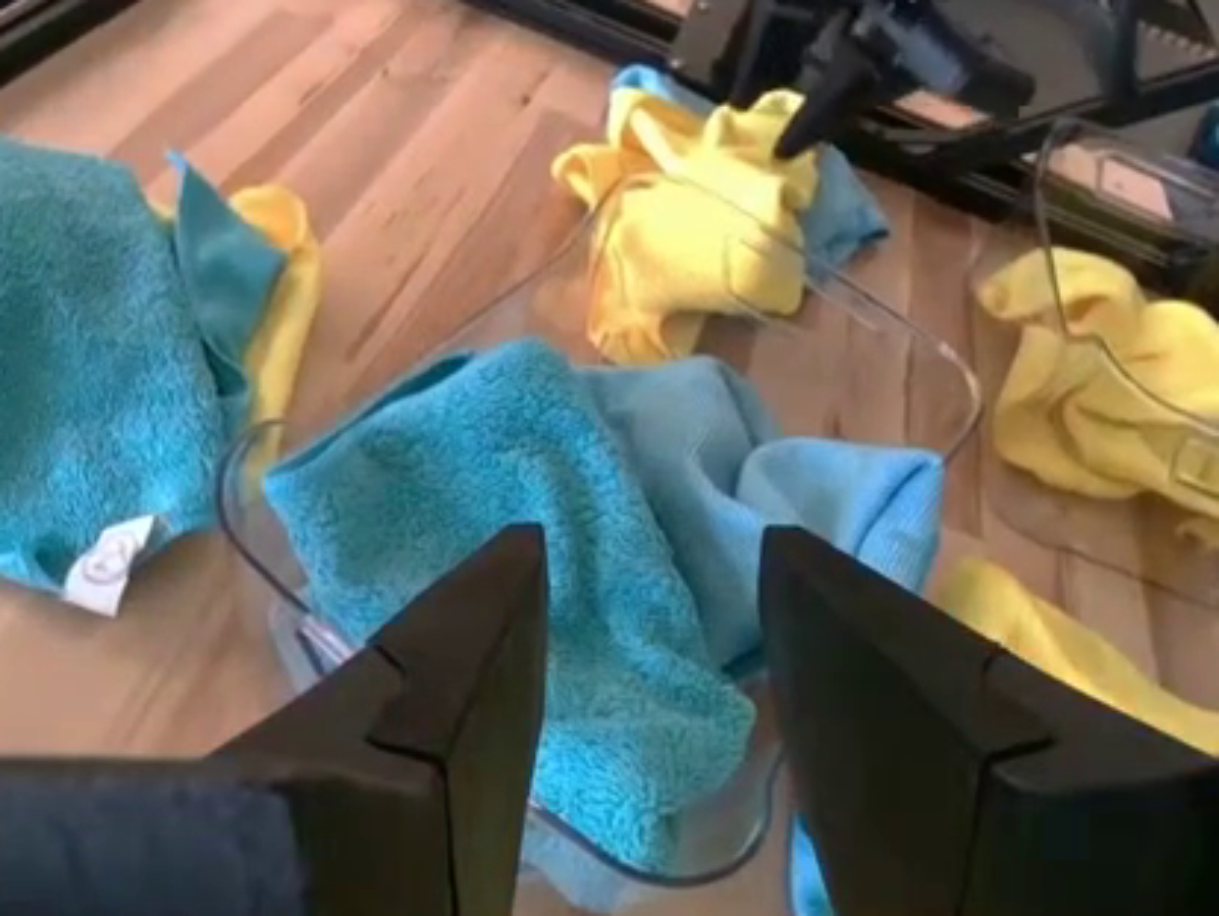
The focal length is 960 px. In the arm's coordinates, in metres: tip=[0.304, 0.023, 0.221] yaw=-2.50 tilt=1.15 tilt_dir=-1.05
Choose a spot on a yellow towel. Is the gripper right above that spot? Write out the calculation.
Yellow towel: pixel (979, 593)
Going straight down, the gripper lands: below the picture
Gap right in the picture ≈ 0.181 m
Gap up in the picture ≈ 0.132 m
Picture right, in the arm's axes = (cos(yaw), sin(yaw)) = (cos(-2.50), sin(-2.50)) = (-0.801, -0.598)
Picture up, in the arm's axes = (-sin(yaw), cos(yaw)) = (0.598, -0.801)
Move = gap right * picture right + gap up * picture up = 0.181 * (-0.801, -0.598) + 0.132 * (0.598, -0.801) = (-0.066, -0.214) m
Target = tip + move = (0.304, 0.023) + (-0.066, -0.214) = (0.238, -0.191) m
Length of the move = sqrt((-0.066)^2 + (-0.214)^2) = 0.224 m
Lined up (within 0.02 m)? 0.224 >= 0.02, so no
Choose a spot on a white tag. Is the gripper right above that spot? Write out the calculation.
White tag: pixel (95, 575)
Going straight down, the gripper lands: below the picture
Gap right in the picture ≈ -0.120 m
Gap up in the picture ≈ 0.118 m
Picture right, in the arm's axes = (cos(yaw), sin(yaw)) = (cos(-2.50), sin(-2.50)) = (-0.801, -0.598)
Picture up, in the arm's axes = (-sin(yaw), cos(yaw)) = (0.598, -0.801)
Move = gap right * picture right + gap up * picture up = -0.120 * (-0.801, -0.598) + 0.118 * (0.598, -0.801) = (0.167, -0.023) m
Target = tip + move = (0.304, 0.023) + (0.167, -0.023) = (0.471, 0.000) m
Length of the move = sqrt(0.167^2 + (-0.023)^2) = 0.169 m
Lined up (within 0.02 m)? 0.169 >= 0.02, so no
